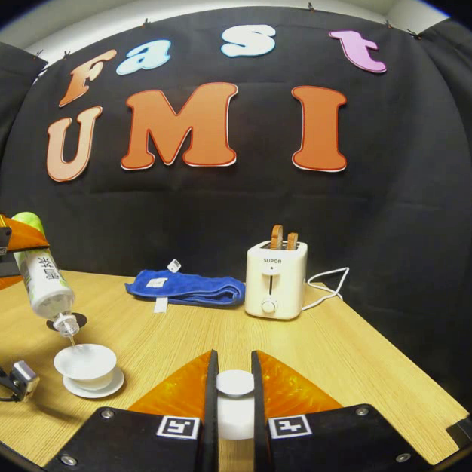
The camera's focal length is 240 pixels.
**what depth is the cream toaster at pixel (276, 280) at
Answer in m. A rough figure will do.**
I'd estimate 0.47 m.

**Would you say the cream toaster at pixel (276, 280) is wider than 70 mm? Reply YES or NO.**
YES

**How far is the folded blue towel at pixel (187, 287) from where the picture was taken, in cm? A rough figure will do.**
It's 63 cm away.

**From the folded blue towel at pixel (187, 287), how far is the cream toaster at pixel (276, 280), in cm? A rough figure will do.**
About 26 cm, straight-line.

